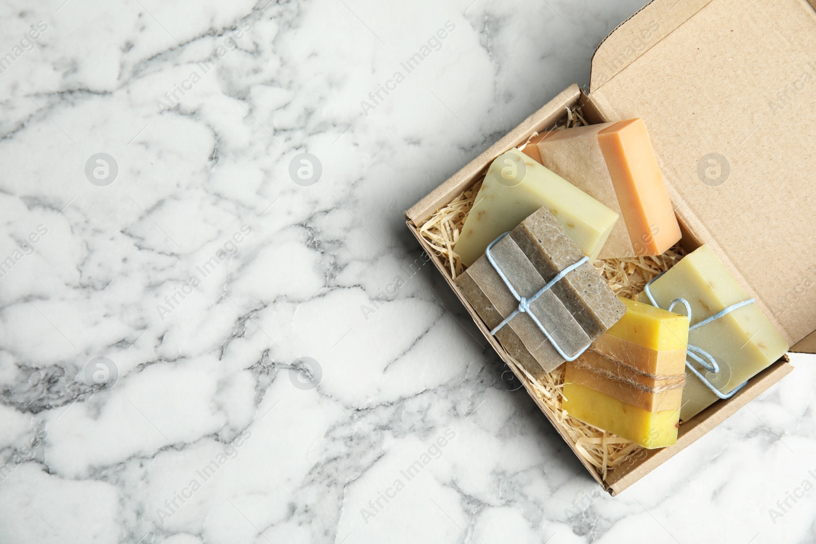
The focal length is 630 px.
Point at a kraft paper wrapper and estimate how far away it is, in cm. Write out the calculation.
Position in the image: (627, 383)
Edge pixels: (566, 365), (681, 399)
Size in pixels = √((681 − 566)² + (399 − 365)²) = 120 px
True size ≈ 7.0 cm
Depth = focal length × true size / size in pixels = 630 × 7.0 / 120 = 36.8 cm
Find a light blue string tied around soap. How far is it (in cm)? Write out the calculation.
Position in the image: (532, 299)
Edge pixels: (491, 242), (575, 360)
Size in pixels = √((575 − 491)² + (360 − 242)²) = 145 px
True size ≈ 8.2 cm
Depth = focal length × true size / size in pixels = 630 × 8.2 / 145 = 35.6 cm
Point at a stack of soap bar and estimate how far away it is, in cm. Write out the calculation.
Position in the image: (554, 307)
Edge pixels: (497, 244), (585, 346)
Size in pixels = √((585 − 497)² + (346 − 244)²) = 135 px
True size ≈ 7.7 cm
Depth = focal length × true size / size in pixels = 630 × 7.7 / 135 = 35.9 cm
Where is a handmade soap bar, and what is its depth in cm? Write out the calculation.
Position in the image: (722, 334)
Edge pixels: (689, 254), (738, 386)
Size in pixels = √((738 − 689)² + (386 − 254)²) = 141 px
True size ≈ 8.4 cm
Depth = focal length × true size / size in pixels = 630 × 8.4 / 141 = 37.5 cm
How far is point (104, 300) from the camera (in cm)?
39.4
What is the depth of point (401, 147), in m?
0.42
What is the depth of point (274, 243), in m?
0.40
